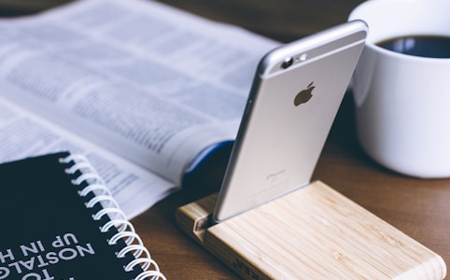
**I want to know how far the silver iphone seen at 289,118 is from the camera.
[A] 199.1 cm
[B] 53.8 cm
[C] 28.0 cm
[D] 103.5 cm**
[B]

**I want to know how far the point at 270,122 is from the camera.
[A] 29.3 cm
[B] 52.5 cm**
[B]

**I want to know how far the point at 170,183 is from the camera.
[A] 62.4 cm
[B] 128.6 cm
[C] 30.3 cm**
[A]

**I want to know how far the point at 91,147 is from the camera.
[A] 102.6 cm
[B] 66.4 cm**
[B]

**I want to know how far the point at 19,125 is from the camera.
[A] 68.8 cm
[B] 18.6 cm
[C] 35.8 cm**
[A]

